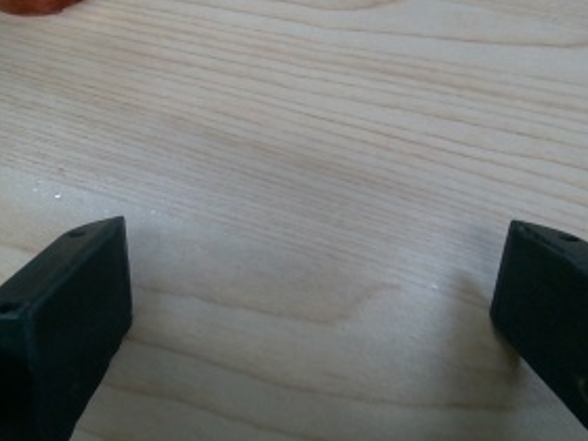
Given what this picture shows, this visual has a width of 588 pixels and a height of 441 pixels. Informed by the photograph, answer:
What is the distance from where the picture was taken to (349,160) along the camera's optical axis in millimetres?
121

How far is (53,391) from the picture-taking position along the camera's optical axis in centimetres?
6.2

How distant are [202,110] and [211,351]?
0.066 metres

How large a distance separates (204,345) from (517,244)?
66 mm

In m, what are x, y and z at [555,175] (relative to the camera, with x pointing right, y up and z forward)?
(0.067, 0.012, 0.122)

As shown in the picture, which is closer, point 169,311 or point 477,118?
point 169,311

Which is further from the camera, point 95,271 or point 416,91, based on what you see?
point 416,91

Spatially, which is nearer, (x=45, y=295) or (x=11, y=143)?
(x=45, y=295)

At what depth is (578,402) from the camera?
0.072 m

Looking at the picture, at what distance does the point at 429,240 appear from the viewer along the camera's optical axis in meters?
0.112

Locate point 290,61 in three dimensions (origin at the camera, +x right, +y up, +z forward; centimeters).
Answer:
(-0.1, 4.7, 13.5)

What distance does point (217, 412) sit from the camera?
3.66 inches

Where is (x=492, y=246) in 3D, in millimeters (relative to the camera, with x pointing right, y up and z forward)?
(47, -6, 112)

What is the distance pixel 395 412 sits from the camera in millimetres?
95

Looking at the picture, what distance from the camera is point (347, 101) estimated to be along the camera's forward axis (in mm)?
129

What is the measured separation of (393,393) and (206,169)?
6.9 cm

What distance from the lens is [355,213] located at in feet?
0.374

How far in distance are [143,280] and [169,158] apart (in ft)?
0.110

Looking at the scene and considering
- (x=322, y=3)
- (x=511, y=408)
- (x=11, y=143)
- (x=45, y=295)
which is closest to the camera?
(x=45, y=295)

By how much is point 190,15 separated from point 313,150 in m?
0.063

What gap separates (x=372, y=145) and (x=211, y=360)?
68mm

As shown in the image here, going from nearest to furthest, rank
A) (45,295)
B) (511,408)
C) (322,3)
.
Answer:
(45,295) < (511,408) < (322,3)

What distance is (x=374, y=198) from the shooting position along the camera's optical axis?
116 mm
